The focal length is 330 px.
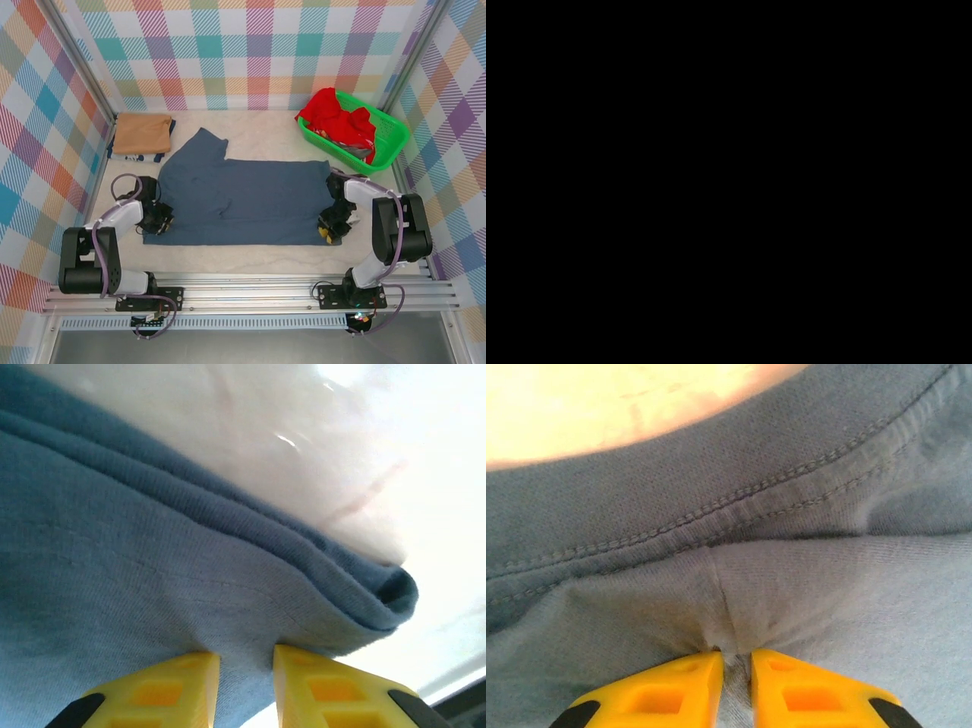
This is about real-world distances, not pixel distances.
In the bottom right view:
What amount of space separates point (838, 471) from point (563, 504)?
0.07m

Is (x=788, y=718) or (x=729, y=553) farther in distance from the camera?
(x=729, y=553)

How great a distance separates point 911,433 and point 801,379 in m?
0.03

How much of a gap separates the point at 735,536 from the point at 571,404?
0.05 meters

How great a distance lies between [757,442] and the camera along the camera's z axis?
0.08 meters

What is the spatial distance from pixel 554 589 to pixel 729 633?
44 millimetres

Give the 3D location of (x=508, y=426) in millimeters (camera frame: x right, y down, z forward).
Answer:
(-45, -25, 67)

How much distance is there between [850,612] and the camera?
0.10 metres

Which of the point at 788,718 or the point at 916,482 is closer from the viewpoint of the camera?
the point at 788,718

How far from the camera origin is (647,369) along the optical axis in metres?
0.07

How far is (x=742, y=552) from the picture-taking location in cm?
8.2

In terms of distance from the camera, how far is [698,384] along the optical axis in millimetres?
71

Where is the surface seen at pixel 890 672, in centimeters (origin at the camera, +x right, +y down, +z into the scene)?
(5.5, 4.3, 11.2)

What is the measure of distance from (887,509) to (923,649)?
0.06 m

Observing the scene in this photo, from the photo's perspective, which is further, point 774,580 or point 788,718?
point 774,580

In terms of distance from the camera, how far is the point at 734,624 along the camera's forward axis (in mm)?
85

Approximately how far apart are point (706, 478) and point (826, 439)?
0.03 metres

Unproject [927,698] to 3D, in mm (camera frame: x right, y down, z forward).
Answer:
(75, 58, 124)

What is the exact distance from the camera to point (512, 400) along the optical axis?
0.07 meters

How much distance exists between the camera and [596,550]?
0.08m

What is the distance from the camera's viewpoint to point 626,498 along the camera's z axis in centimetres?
7.6
